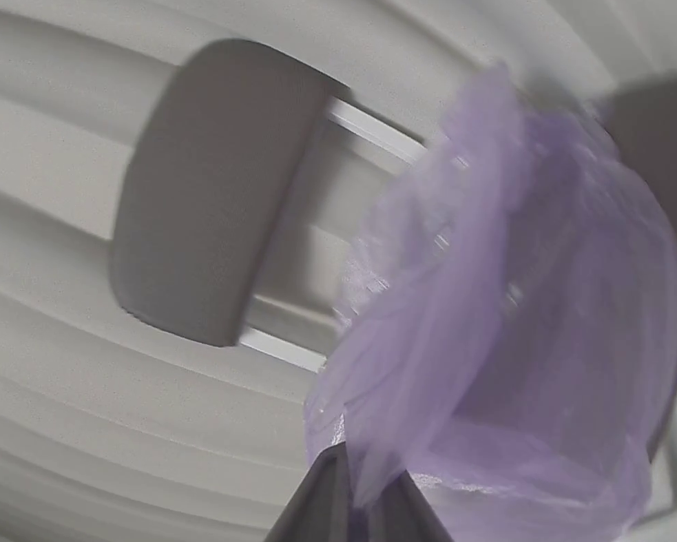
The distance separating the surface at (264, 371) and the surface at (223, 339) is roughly eleven centimetres.
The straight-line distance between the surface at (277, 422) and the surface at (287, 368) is twenty-one centimetres.
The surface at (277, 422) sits sixty-six centimetres from the camera.
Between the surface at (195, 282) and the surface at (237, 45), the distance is thirty-one centimetres.
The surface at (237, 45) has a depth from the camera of forty centimetres.
